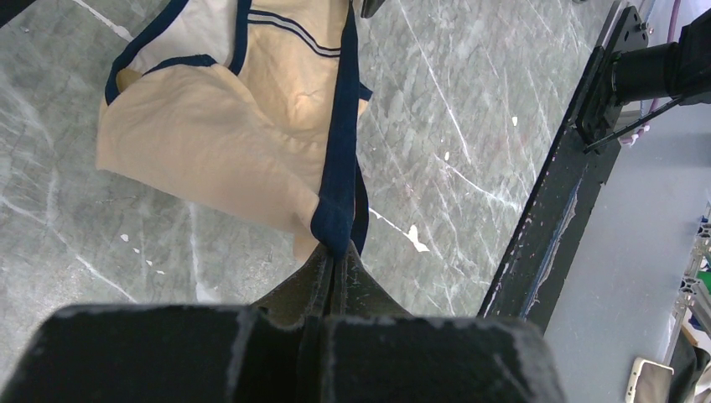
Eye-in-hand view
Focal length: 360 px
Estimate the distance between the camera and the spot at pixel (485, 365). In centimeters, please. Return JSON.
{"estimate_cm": 3.1}
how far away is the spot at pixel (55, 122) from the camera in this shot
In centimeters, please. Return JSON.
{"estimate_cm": 19.0}
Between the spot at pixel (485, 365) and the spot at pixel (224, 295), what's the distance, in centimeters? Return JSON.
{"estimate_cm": 24.1}
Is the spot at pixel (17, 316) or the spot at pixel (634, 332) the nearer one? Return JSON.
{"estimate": "spot at pixel (17, 316)"}
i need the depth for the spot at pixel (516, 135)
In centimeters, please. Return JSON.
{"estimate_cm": 38.9}
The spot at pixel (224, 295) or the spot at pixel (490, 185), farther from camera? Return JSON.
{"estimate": "spot at pixel (490, 185)"}
